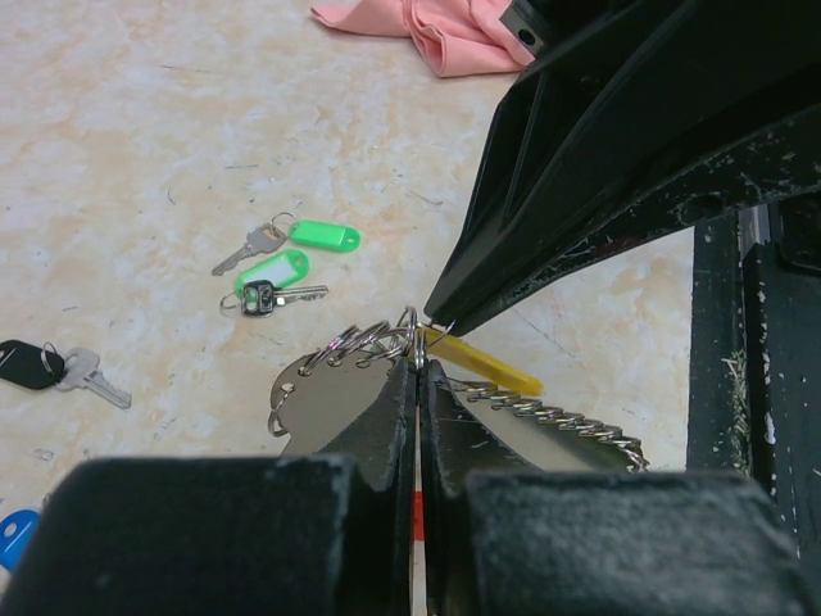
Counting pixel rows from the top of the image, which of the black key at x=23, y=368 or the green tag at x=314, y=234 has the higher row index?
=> the black key
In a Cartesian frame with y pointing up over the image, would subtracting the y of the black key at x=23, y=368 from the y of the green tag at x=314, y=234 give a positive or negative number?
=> positive
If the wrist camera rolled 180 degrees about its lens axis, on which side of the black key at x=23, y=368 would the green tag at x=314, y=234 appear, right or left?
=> left
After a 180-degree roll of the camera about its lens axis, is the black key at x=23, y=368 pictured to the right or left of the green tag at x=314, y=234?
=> right
